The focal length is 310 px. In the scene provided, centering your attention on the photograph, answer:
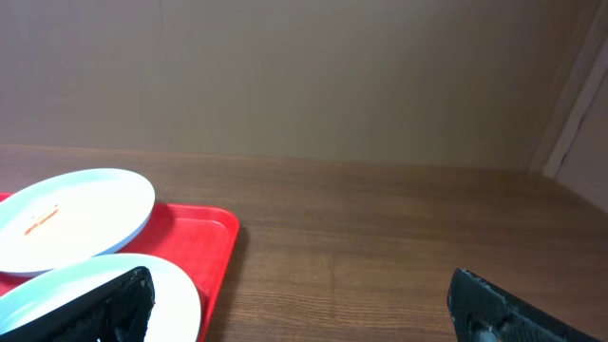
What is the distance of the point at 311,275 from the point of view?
1.124 feet

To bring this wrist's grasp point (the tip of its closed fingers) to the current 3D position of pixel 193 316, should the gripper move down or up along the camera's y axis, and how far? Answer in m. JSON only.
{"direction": "down", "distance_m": 0.091}

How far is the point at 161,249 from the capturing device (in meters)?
0.359

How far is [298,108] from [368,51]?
0.159m

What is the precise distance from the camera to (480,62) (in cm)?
54.6

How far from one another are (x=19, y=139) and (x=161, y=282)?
22.04 inches

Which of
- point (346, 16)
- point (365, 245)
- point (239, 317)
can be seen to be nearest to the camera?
point (239, 317)

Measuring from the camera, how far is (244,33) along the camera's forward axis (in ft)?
1.733

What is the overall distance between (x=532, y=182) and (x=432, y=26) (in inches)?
14.09

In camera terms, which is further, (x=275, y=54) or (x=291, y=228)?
(x=275, y=54)

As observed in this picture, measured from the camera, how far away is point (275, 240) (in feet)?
1.282

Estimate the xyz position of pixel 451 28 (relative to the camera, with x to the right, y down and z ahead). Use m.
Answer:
(0.257, -0.241, 0.522)

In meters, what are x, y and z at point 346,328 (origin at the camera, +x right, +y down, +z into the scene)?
(0.042, 0.147, 0.285)

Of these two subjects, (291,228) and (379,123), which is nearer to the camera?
(291,228)

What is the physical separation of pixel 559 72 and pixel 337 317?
1.951 ft

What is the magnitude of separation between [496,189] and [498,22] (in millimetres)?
289

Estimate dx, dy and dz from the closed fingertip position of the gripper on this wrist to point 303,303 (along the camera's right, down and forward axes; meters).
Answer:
(0.002, 0.099, 0.213)

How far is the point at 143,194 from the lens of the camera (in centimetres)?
40.9

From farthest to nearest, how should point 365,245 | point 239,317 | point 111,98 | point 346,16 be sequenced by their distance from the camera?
point 111,98 > point 346,16 > point 365,245 > point 239,317

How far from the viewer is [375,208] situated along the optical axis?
0.472 m

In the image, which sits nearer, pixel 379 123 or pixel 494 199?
pixel 494 199

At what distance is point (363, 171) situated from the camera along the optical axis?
0.588 meters

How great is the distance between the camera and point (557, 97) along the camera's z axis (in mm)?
572

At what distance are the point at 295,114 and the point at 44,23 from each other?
1.500ft

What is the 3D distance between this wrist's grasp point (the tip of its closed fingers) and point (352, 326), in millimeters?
229

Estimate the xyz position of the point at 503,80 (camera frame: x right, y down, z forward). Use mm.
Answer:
(370, -164, 560)

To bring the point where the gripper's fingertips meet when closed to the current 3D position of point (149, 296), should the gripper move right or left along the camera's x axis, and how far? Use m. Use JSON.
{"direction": "left", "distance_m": 0.046}
